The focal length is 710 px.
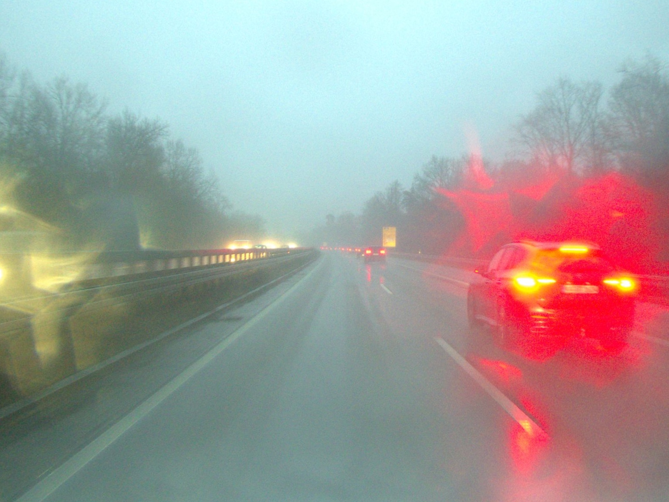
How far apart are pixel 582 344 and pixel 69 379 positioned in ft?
19.8

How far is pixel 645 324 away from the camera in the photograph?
346 inches

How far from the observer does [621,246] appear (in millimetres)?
8839

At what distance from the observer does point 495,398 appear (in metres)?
7.25

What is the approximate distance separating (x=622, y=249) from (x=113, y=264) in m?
8.23

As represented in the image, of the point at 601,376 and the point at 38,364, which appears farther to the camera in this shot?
the point at 601,376

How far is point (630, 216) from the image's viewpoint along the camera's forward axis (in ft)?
28.7

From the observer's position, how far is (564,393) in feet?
27.4

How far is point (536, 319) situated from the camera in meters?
8.94

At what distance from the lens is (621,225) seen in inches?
347

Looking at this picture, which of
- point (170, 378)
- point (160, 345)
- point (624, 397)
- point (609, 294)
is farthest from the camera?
point (160, 345)

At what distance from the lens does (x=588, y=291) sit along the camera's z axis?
29.2 ft

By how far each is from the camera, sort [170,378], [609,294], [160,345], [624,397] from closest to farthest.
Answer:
[624,397] → [170,378] → [609,294] → [160,345]

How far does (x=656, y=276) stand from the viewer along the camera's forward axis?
8825 millimetres

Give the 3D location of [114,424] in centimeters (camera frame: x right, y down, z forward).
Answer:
(-191, 144, 625)

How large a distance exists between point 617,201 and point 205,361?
18.6 ft

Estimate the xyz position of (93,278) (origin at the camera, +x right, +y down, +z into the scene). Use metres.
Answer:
(-3.68, 0.41, 10.98)

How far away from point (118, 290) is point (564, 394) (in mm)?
6964

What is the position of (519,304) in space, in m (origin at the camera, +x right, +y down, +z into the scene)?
(2.40, 0.66, 9.10)

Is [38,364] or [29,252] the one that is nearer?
[38,364]

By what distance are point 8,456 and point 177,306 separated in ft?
32.6

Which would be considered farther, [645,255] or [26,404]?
[645,255]

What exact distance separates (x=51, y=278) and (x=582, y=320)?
23.0ft
